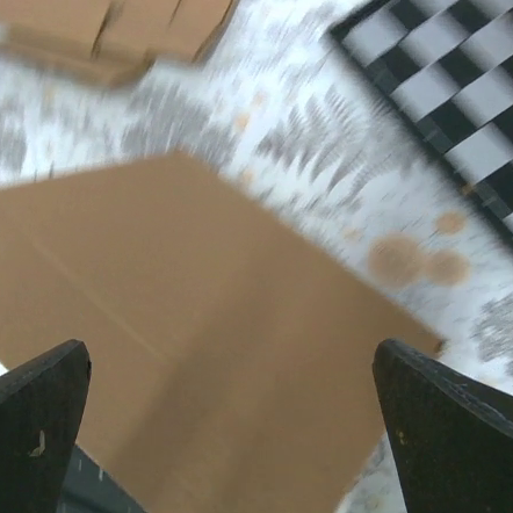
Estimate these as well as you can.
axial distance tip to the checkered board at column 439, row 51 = 13.6 inches
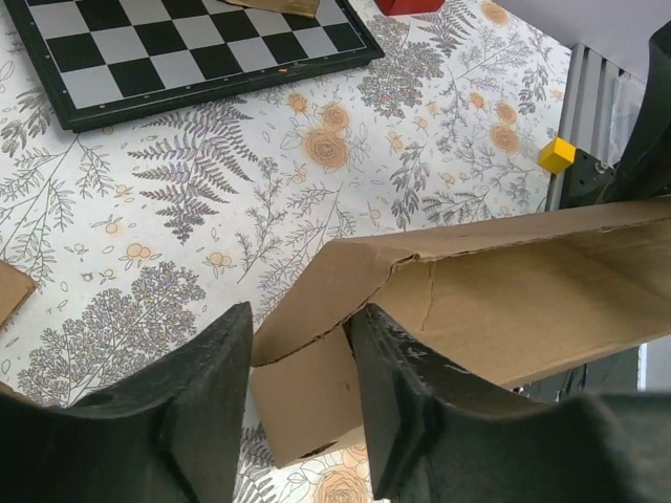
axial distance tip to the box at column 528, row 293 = 0.8 inches
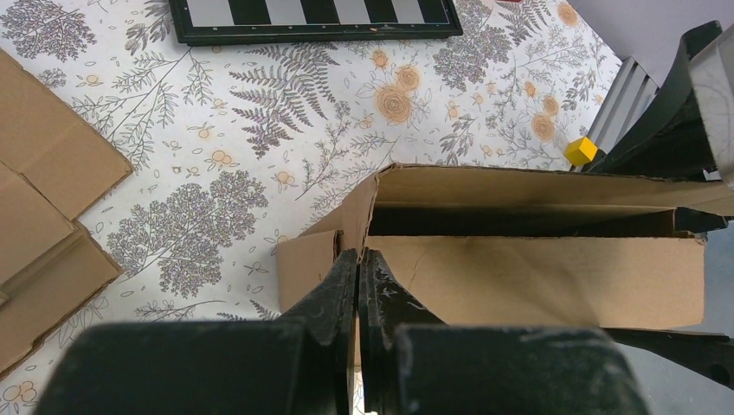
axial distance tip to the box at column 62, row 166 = 4.8 inches
